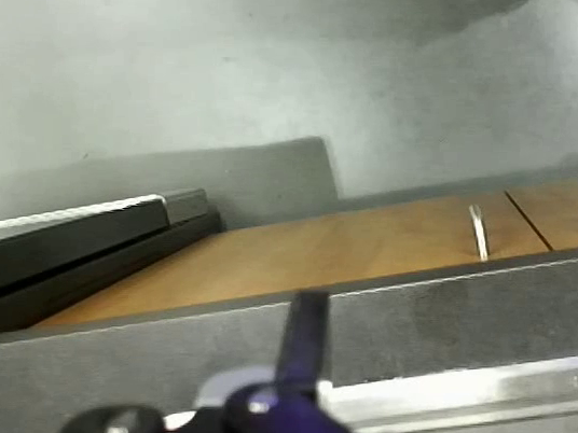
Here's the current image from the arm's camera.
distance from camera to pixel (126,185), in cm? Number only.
157.3
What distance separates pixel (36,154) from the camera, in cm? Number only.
159.6
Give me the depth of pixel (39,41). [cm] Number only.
156.3
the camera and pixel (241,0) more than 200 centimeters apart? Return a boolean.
false
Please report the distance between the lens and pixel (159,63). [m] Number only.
1.527
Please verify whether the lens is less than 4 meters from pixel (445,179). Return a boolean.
true
